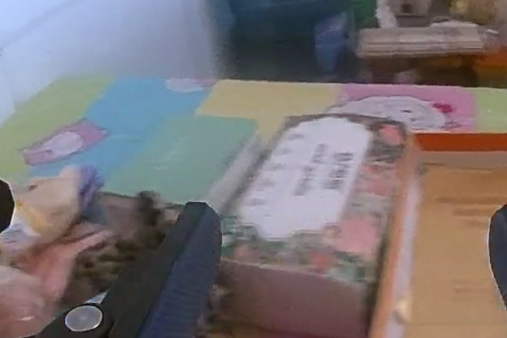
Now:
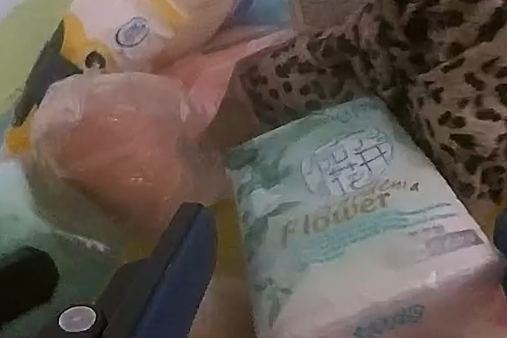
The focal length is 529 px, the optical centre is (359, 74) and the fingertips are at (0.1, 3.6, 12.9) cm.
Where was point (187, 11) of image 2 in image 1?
[46, 219]
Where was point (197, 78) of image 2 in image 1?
[54, 264]
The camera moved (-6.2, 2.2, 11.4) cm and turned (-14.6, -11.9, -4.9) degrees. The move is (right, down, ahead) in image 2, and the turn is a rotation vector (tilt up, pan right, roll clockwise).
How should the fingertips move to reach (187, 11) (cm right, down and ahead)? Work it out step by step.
Match in image 1: (46, 219)
Lens distortion: too large to triangulate
Depth by eye ≈ 19.3 cm
Right of the camera ≈ -6.5 cm
Down from the camera ≈ -2.4 cm
From the fingertips = (right, down, depth) - fingertips = (-6.5, -2.4, 19.3) - (0.1, 3.6, 12.9) = (-6.6, -6.0, 6.4) cm
Would closing now pinch that exact spot? no
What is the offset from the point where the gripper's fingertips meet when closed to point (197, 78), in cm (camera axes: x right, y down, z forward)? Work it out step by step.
Match in image 1: (54, 264)
Lens distortion: too large to triangulate
Depth by eye ≈ 17.9 cm
Right of the camera ≈ -5.7 cm
Down from the camera ≈ 0.1 cm
From the fingertips = (right, down, depth) - fingertips = (-5.7, 0.1, 17.9) - (0.1, 3.6, 12.9) = (-5.8, -3.5, 5.0) cm
Would closing now pinch that exact spot? no
